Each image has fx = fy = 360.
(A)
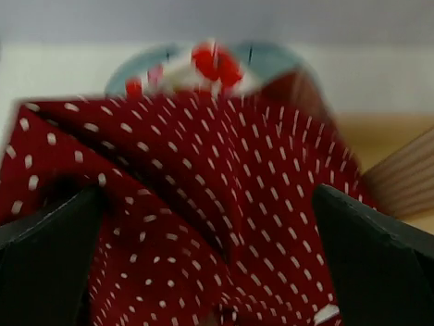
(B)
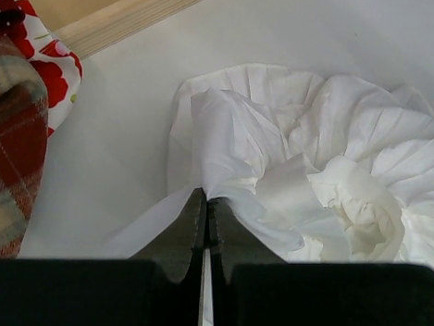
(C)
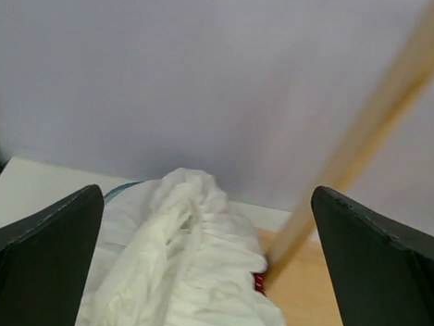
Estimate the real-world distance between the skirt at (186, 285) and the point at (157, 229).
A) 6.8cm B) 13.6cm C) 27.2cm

A

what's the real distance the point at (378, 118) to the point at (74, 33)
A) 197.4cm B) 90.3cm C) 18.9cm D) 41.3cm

D

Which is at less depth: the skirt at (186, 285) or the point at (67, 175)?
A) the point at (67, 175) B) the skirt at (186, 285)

B

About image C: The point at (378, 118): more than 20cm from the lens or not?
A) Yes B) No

A

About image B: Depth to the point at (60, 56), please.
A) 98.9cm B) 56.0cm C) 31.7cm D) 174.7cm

C

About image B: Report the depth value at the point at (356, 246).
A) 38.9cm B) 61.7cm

A

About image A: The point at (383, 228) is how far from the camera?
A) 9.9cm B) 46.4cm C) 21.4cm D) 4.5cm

A

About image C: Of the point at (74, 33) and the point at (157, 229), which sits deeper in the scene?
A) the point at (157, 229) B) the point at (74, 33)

B

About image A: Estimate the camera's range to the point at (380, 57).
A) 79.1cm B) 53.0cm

B

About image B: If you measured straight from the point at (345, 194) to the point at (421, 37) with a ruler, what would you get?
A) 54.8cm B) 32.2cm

B

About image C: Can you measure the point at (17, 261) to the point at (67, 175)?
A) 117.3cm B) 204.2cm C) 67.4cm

C

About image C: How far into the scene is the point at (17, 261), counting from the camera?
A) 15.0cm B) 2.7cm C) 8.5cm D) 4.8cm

C

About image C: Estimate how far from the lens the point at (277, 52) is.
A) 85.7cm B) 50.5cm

B

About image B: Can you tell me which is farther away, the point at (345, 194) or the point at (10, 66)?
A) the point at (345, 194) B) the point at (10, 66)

A

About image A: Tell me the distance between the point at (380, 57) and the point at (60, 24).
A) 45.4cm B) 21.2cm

A

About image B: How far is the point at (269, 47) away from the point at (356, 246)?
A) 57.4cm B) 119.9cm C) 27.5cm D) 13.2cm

C

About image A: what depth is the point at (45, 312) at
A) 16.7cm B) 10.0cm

B

